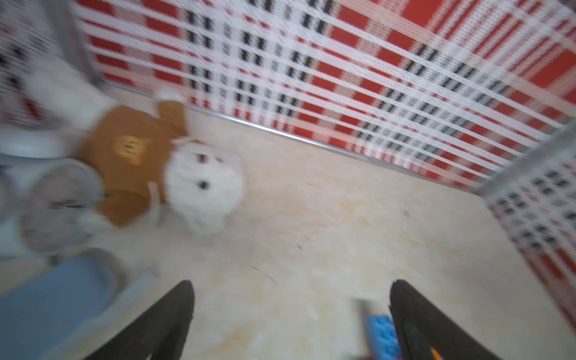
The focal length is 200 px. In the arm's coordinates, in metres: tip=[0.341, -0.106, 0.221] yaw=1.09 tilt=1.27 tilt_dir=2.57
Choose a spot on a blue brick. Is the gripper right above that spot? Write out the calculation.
Blue brick: at (381, 335)
Spot straight below the gripper: (241, 354)
Error right in the picture ~ 0.183 m
Error up in the picture ~ 0.020 m
Picture right, in the arm's axes = (cos(yaw), sin(yaw)) = (cos(1.09), sin(1.09)) = (0.462, 0.887)
Picture up, in the arm's axes = (-sin(yaw), cos(yaw)) = (-0.887, 0.462)
Move = error right * picture right + error up * picture up = 0.183 * (0.462, 0.887) + 0.020 * (-0.887, 0.462) = (0.067, 0.172) m
Target = tip + move = (0.341, -0.106) + (0.067, 0.172) = (0.408, 0.066) m
Length of the move = sqrt(0.067**2 + 0.172**2) = 0.185 m
Lined up (within 0.02 m)? 0.185 >= 0.02, so no
